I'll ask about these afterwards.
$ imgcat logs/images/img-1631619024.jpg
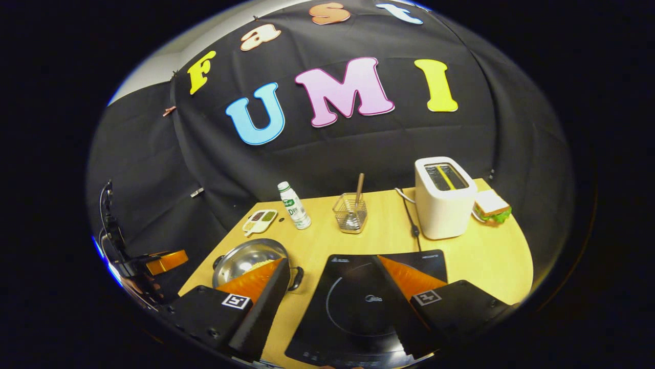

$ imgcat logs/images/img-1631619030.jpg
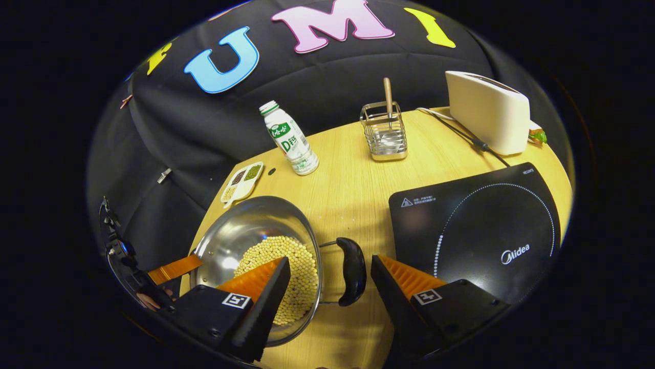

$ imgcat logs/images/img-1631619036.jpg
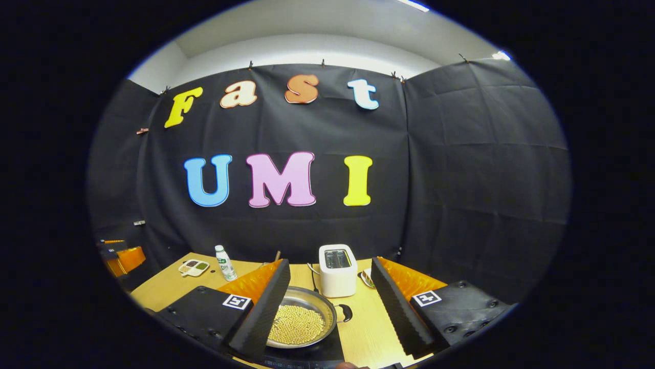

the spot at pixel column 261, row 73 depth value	76.1 cm
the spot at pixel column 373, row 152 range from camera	94.6 cm
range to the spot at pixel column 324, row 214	89.9 cm
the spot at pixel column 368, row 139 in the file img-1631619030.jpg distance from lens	29.3 cm
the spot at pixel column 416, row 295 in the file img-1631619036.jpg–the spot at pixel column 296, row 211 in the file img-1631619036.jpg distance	83.8 cm
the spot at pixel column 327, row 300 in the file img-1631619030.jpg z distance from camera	17.3 cm
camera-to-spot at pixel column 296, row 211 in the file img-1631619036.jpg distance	86.8 cm
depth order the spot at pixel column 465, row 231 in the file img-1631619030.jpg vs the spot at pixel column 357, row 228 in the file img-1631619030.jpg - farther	the spot at pixel column 357, row 228 in the file img-1631619030.jpg
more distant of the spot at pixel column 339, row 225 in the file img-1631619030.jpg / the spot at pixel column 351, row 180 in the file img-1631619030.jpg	the spot at pixel column 351, row 180 in the file img-1631619030.jpg
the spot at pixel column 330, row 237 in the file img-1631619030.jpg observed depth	25.0 cm
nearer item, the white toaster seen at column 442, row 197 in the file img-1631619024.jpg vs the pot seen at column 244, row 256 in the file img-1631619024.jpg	the white toaster
